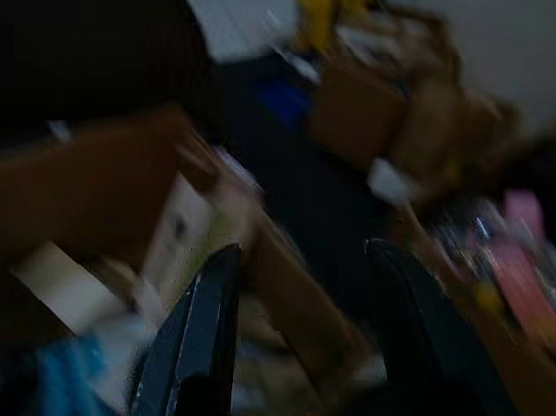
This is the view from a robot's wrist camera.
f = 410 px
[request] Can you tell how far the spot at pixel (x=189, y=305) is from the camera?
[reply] 8.3 cm.
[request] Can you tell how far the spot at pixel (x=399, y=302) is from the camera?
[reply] 8.7 cm.
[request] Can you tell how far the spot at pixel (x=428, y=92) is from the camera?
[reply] 83.8 cm.
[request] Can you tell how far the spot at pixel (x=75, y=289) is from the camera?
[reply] 35.9 cm.
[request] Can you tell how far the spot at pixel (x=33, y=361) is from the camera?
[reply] 33.5 cm.
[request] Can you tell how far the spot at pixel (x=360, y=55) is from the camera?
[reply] 93.5 cm.
